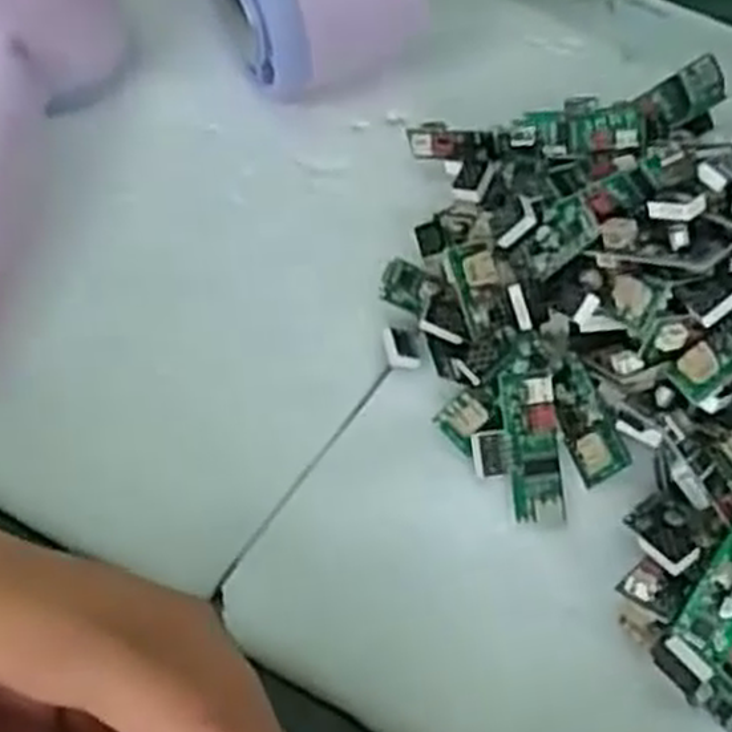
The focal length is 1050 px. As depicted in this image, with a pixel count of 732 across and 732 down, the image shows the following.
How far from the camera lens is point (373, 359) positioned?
300mm

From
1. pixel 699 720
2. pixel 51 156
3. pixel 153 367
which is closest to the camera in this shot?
pixel 699 720

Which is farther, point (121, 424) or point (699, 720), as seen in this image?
point (121, 424)

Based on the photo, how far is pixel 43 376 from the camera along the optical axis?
12.24 inches

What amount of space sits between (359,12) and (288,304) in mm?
103

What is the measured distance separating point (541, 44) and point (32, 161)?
0.170m

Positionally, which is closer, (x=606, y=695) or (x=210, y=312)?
(x=606, y=695)

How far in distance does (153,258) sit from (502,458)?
12.8 cm

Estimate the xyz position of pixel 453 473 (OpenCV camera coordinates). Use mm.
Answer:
(24, 29, 275)

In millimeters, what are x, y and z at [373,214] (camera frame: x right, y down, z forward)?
(4, -45, 332)

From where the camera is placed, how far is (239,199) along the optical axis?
34.3 cm

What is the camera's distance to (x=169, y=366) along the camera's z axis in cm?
31.2

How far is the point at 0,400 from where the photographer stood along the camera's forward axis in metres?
0.306

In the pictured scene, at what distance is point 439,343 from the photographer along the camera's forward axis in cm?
28.7

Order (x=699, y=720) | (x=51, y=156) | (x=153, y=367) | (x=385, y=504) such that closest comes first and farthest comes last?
1. (x=699, y=720)
2. (x=385, y=504)
3. (x=153, y=367)
4. (x=51, y=156)

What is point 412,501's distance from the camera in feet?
0.900

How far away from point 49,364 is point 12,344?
1.2 cm

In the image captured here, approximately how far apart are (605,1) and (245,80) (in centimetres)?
14.0

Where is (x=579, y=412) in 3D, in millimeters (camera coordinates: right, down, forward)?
(58, 13, 281)

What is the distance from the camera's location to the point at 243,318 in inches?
12.52

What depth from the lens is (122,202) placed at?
0.342 metres

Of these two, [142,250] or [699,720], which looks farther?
[142,250]

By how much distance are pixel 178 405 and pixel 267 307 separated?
4.0 centimetres
